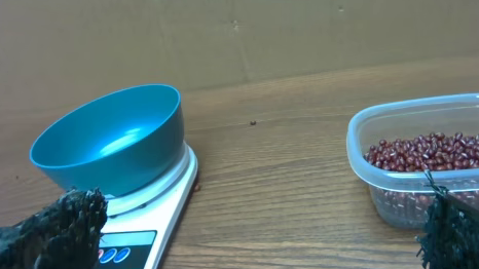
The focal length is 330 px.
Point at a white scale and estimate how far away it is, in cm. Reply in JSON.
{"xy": [144, 213], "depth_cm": 34.6}
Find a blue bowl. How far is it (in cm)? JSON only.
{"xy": [123, 154], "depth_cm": 31.7}
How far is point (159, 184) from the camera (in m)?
0.361
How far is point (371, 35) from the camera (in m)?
0.583
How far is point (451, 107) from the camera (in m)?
0.329
